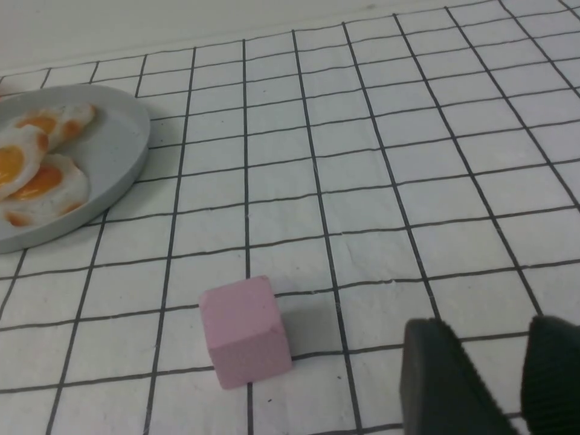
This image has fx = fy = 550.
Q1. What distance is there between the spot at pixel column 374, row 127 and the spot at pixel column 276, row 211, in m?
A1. I'd say 0.107 meters.

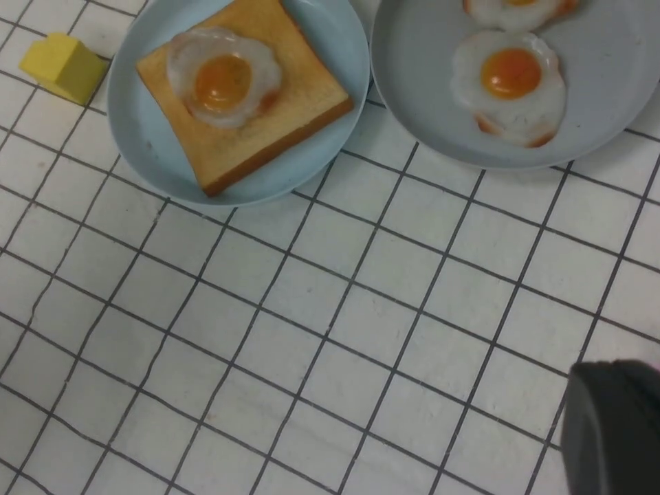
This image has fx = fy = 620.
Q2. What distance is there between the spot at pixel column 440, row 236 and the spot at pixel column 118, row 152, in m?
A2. I'd say 0.241 meters.

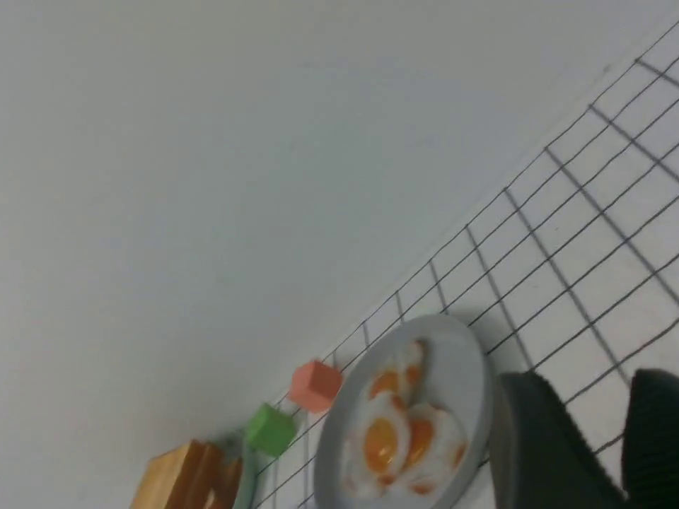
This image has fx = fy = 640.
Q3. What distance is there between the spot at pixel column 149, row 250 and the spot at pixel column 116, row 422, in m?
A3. I'd say 0.240 meters.

